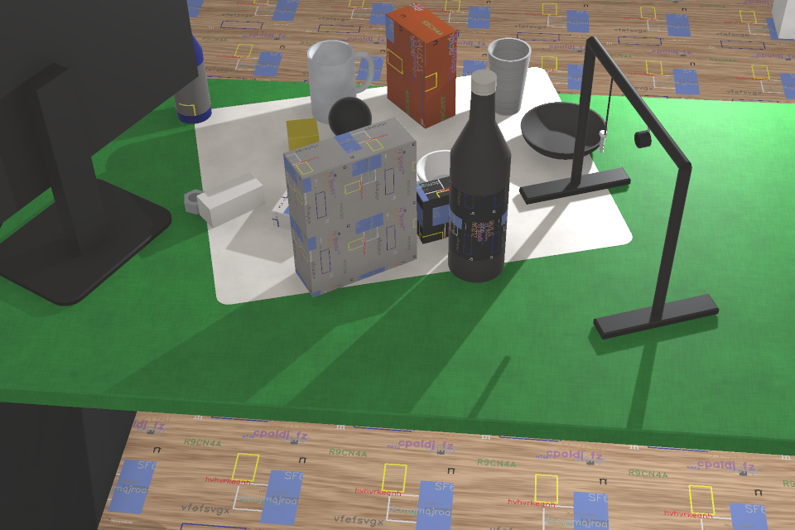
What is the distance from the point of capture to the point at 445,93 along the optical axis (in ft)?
5.812

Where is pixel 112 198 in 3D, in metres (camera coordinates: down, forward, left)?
(-0.096, 1.666, 0.410)

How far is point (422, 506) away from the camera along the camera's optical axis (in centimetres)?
219.1

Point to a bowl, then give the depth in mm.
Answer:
(559, 129), 1779 mm

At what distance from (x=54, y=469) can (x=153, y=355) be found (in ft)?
1.931

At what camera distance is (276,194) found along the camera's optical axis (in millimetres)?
1683

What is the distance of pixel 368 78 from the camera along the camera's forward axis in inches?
71.61

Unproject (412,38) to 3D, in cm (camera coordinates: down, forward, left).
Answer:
(-33.4, 170.9, -2.3)

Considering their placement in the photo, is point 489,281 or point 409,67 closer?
point 489,281

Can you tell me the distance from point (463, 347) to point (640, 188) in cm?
40.9

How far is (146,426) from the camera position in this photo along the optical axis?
7.680 feet

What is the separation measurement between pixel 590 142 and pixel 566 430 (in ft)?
1.778

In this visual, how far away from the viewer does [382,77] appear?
323.3cm

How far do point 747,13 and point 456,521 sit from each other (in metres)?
2.001

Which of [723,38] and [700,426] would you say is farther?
[723,38]

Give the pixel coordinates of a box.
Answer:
(421, 65)

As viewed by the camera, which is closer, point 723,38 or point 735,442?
point 735,442

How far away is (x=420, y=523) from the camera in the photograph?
2.163m

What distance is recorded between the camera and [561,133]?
5.810ft
